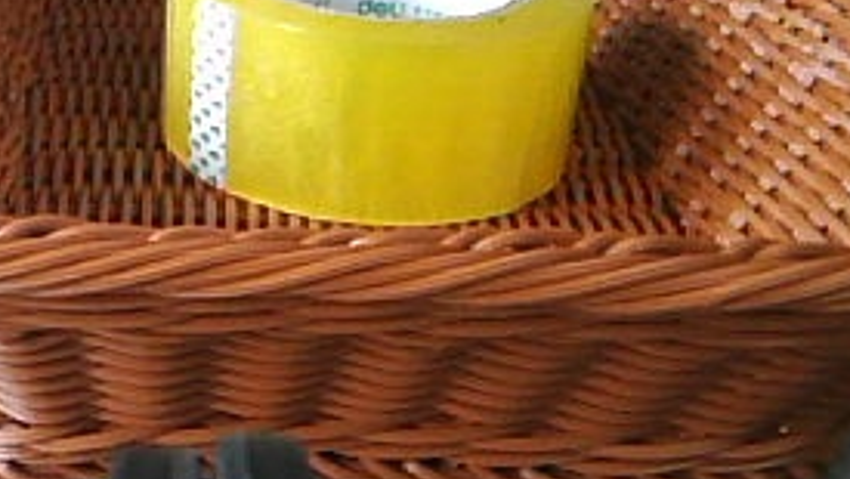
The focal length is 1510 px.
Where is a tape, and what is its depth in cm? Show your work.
Pixel: (375, 63)
Edges: (164, 58), (578, 73)
Apparent size = √((578 - 164)² + (73 - 58)²) = 414 px
Physical size ≈ 10.4 cm
Depth = focal length × physical size / apparent size = 1510 × 10.4 / 414 = 37.9 cm
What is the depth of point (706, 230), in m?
0.37
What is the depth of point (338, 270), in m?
0.24
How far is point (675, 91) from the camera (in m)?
0.41
